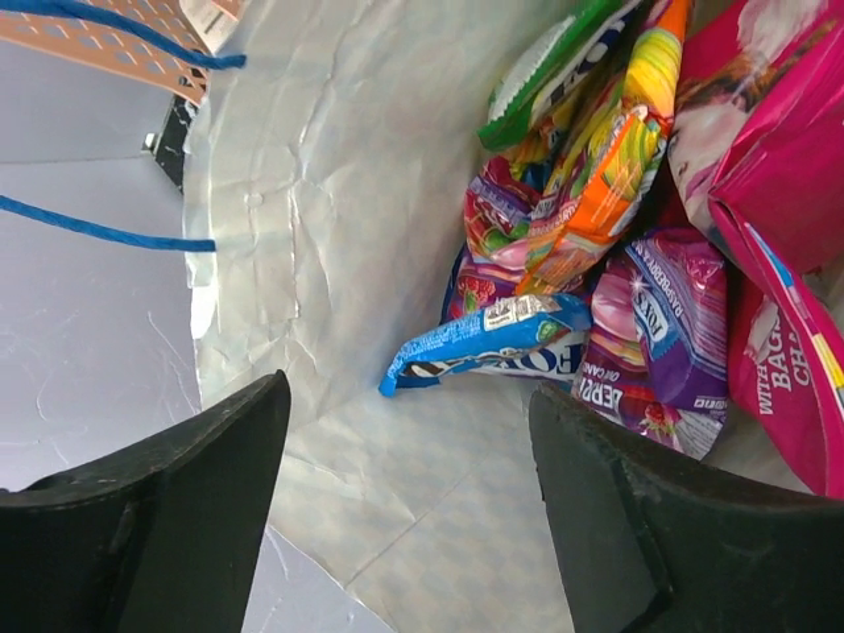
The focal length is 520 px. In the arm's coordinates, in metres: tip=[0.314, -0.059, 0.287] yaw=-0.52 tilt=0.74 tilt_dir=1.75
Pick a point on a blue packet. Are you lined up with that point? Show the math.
Blue packet: pixel (514, 329)
Where the gripper would land, going straight down: (552, 278)
Gap right in the image ≈ -0.010 m
Gap up in the image ≈ -0.022 m
Image right, in the arm's axes = (cos(yaw), sin(yaw)) = (cos(-0.52), sin(-0.52)) = (0.868, -0.497)
Image up, in the arm's axes = (-sin(yaw), cos(yaw)) = (0.497, 0.868)
Move = gap right × image right + gap up × image up = -0.010 × (0.868, -0.497) + (-0.022) × (0.497, 0.868) = (-0.020, -0.014) m
Target = tip + move = (0.314, -0.059) + (-0.020, -0.014) = (0.294, -0.073) m
Length of the move = √((-0.020)² + (-0.014)²) = 0.024 m
Lined up (within 0.02 m)? 0.024 ≥ 0.02, so no
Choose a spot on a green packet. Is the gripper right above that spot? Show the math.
Green packet: pixel (570, 49)
Where the gripper would land, going straight down: (552, 278)
Gap right in the image ≈ 0.008 m
Gap up in the image ≈ 0.101 m
Image right, in the arm's axes = (cos(yaw), sin(yaw)) = (cos(-0.52), sin(-0.52)) = (0.868, -0.497)
Image up, in the arm's axes = (-sin(yaw), cos(yaw)) = (0.497, 0.868)
Move = gap right × image right + gap up × image up = 0.008 × (0.868, -0.497) + 0.101 × (0.497, 0.868) = (0.057, 0.084) m
Target = tip + move = (0.314, -0.059) + (0.057, 0.084) = (0.371, 0.025) m
Length of the move = √(0.057² + 0.084²) = 0.102 m
Lined up (within 0.02 m)? 0.102 ≥ 0.02, so no
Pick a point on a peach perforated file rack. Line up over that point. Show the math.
Peach perforated file rack: pixel (115, 52)
Where the gripper would land, going straight down: (552, 278)
Gap right in the image ≈ -0.357 m
Gap up in the image ≈ 0.134 m
Image right, in the arm's axes = (cos(yaw), sin(yaw)) = (cos(-0.52), sin(-0.52)) = (0.868, -0.497)
Image up, in the arm's axes = (-sin(yaw), cos(yaw)) = (0.497, 0.868)
Move = gap right × image right + gap up × image up = -0.357 × (0.868, -0.497) + 0.134 × (0.497, 0.868) = (-0.243, 0.294) m
Target = tip + move = (0.314, -0.059) + (-0.243, 0.294) = (0.071, 0.235) m
Length of the move = √((-0.243)² + 0.294²) = 0.381 m
Lined up to begin with (within 0.02 m)? 0.381 ≥ 0.02, so no
